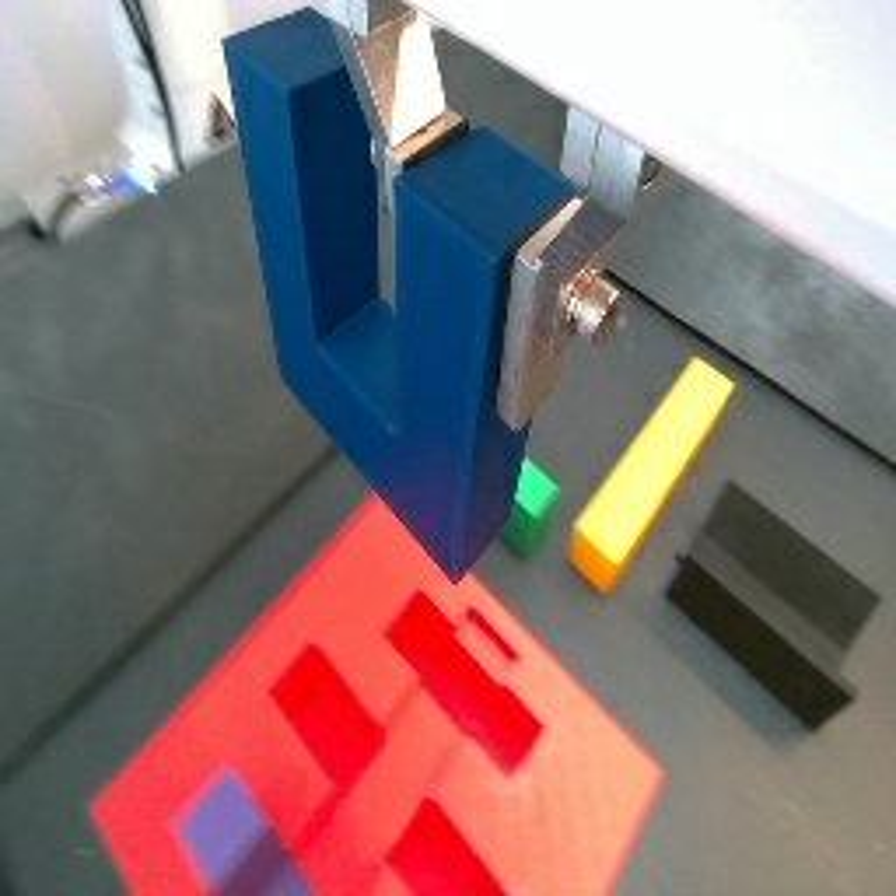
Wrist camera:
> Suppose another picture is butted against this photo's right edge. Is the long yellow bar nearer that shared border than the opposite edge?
Yes.
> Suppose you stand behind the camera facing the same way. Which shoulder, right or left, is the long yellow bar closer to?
Right.
